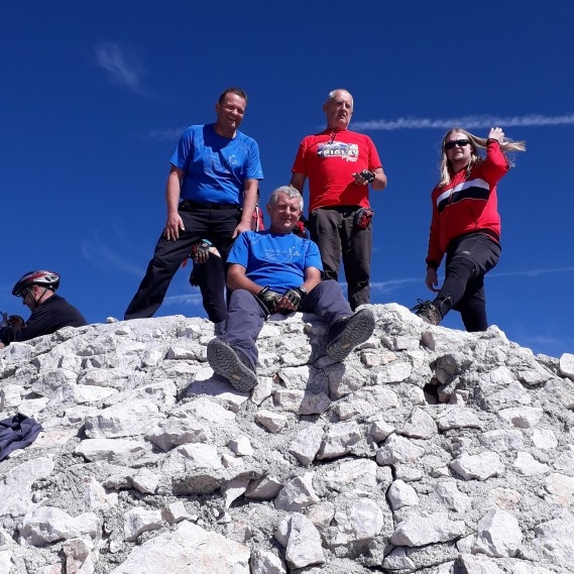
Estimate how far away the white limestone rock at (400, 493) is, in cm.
449.8
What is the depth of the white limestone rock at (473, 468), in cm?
473.8
